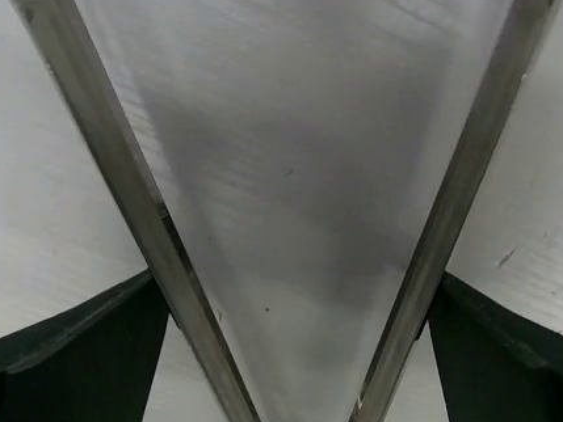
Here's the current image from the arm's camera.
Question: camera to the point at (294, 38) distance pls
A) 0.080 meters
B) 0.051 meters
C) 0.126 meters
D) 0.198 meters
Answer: C)

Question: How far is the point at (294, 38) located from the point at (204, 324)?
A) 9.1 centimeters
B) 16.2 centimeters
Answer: A)

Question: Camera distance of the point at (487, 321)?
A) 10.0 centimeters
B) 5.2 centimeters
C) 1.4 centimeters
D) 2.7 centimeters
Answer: A)

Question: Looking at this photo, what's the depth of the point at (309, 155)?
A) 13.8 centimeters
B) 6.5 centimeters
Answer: A)

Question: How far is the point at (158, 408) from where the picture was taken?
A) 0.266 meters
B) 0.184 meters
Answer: B)

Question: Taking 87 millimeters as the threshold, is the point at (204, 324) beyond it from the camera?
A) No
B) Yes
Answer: B)

